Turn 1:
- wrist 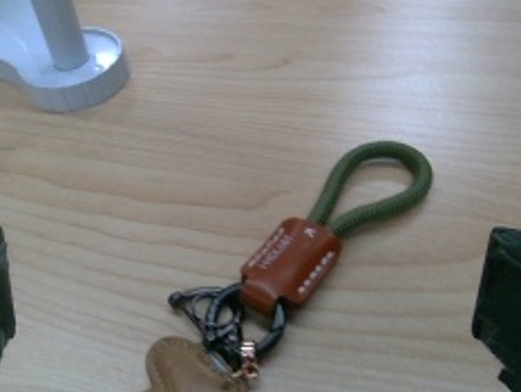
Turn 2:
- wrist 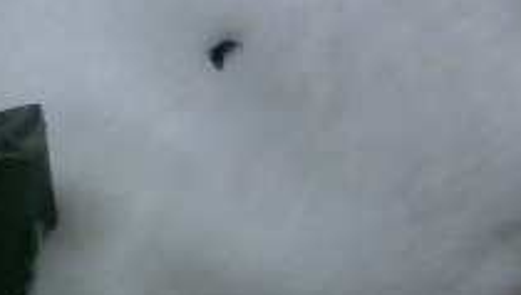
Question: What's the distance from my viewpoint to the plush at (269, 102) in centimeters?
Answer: 9.8 centimetres

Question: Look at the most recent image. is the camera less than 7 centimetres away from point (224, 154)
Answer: no

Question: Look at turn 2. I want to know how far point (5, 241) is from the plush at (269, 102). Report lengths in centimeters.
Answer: 4.7 centimetres

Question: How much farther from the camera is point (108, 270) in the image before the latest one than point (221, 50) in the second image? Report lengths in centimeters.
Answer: 7.5 centimetres

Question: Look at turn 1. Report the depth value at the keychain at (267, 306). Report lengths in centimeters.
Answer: 15.9 centimetres

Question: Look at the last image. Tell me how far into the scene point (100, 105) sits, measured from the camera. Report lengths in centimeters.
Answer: 10.6 centimetres

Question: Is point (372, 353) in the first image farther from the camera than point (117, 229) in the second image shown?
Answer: yes

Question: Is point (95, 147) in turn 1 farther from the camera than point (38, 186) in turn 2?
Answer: yes

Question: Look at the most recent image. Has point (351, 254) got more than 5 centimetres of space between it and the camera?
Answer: yes

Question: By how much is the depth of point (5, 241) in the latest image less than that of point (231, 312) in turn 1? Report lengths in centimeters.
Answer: 9.2 centimetres

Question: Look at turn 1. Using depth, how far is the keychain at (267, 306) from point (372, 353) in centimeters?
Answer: 3.7 centimetres

